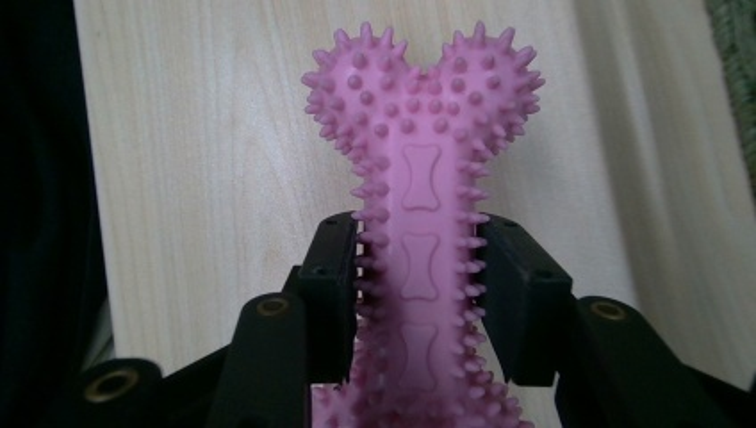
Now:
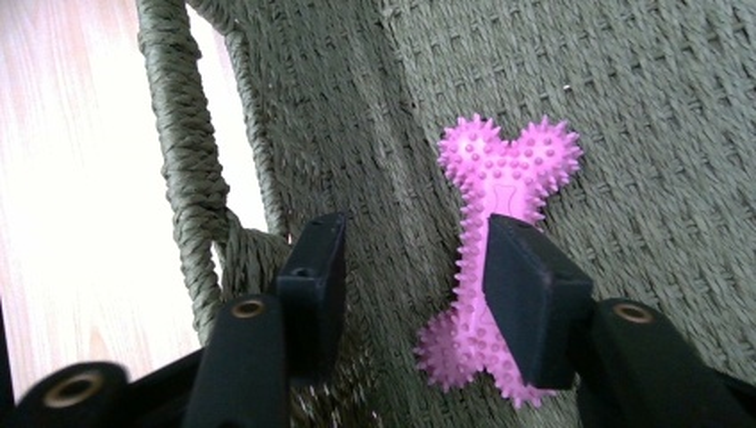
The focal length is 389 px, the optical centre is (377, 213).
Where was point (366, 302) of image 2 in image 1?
out of view
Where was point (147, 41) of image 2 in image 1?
out of view
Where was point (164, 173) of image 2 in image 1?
out of view
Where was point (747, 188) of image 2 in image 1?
out of view
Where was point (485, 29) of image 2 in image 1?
out of view
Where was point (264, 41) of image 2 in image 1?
out of view
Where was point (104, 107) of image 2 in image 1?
out of view
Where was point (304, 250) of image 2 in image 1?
on the gripper
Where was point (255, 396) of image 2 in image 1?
on the gripper
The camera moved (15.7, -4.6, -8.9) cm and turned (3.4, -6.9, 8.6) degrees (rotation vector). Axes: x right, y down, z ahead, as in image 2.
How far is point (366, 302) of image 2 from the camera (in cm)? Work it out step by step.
Same point in image 1: out of view, so can't triangulate
Estimated depth ≈ 19.5 cm
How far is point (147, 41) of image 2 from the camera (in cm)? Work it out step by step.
Same point in image 1: out of view, so can't triangulate
Estimated depth ≈ 9.7 cm
